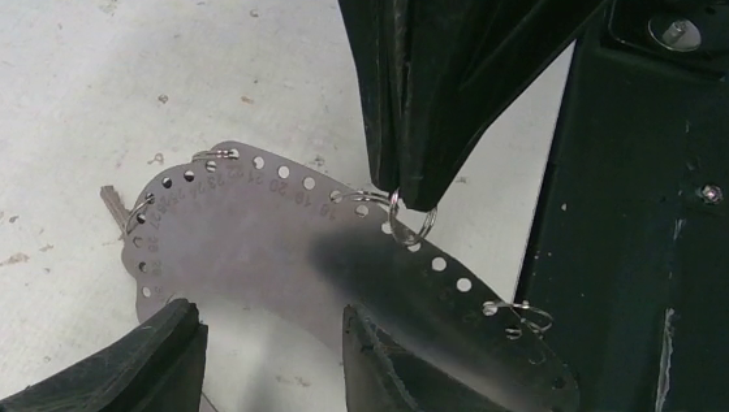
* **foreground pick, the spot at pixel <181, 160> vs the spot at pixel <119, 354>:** The spot at pixel <119, 354>
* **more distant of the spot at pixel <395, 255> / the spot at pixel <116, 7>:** The spot at pixel <116, 7>
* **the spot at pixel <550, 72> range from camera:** 0.34 meters
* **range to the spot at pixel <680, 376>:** 0.26 meters
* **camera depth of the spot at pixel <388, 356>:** 0.10 meters
